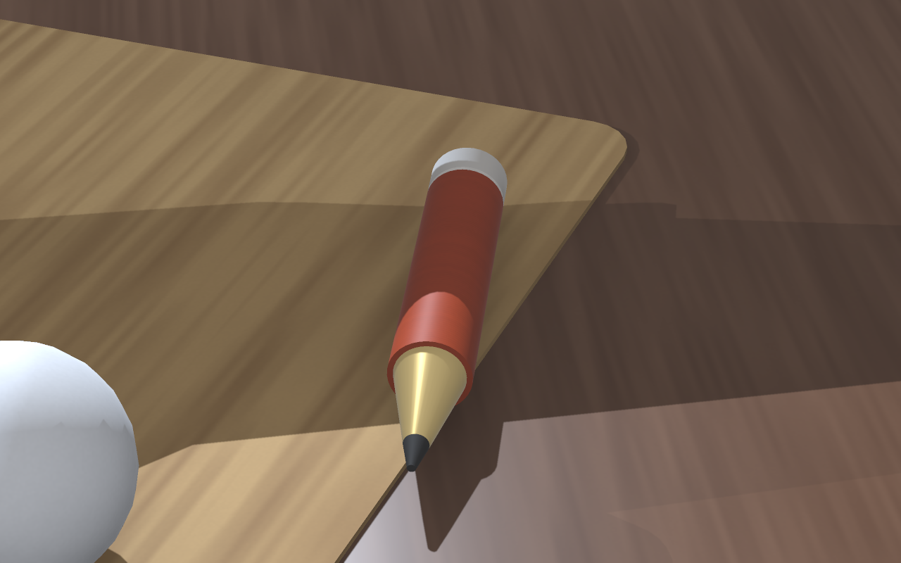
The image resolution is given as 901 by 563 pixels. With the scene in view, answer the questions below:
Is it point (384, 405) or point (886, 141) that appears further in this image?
point (886, 141)

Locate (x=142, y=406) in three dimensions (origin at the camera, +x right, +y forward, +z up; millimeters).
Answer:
(-58, 417, -24)

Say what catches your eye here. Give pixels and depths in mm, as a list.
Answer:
- marker [445, 295]: 414 mm

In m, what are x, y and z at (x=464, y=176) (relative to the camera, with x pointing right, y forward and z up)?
(0.003, 0.449, 0.021)

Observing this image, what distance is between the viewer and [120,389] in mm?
422

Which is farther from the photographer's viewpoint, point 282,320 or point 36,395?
point 282,320

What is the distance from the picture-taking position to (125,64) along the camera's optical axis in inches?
20.89

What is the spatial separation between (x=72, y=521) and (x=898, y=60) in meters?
0.246

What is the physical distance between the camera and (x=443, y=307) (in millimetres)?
411

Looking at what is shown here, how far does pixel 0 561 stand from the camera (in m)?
0.353

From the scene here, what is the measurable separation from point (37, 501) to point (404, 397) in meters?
0.075

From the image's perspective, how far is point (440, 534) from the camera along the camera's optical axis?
384 mm

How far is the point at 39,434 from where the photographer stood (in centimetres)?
35.1

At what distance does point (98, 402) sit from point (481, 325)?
0.086 m

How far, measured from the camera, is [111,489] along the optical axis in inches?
14.16

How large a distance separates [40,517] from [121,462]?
1.8 cm

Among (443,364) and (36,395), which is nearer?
(36,395)

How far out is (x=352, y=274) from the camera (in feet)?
1.477
